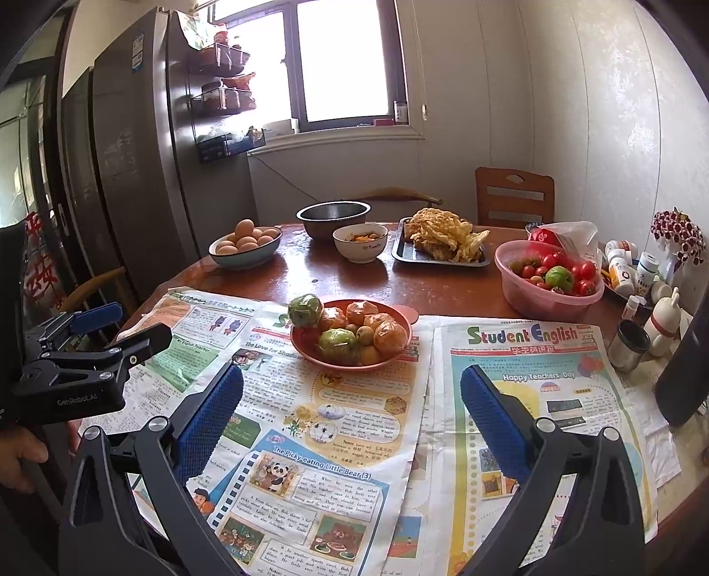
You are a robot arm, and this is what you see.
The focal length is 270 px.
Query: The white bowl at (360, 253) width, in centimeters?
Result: roughly 10cm
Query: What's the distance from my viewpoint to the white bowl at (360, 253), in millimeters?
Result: roughly 534mm
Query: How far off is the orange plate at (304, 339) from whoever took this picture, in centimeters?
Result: roughly 34cm
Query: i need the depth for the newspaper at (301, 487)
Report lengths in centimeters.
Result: roughly 20cm
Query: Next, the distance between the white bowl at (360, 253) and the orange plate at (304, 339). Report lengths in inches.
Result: roughly 10in
